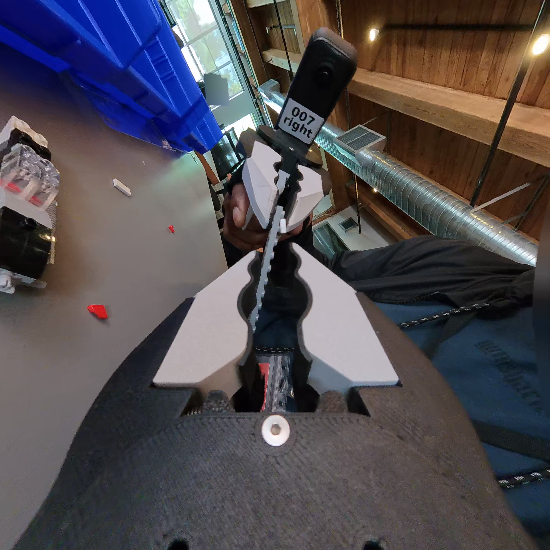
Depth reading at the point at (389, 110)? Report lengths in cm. 351 centimeters.
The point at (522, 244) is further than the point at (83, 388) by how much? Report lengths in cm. 191 centimeters.
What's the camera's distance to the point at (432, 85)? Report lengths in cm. 274 centimeters.
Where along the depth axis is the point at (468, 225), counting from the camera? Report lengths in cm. 226 centimeters.
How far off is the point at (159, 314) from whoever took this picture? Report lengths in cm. 18 centimeters.
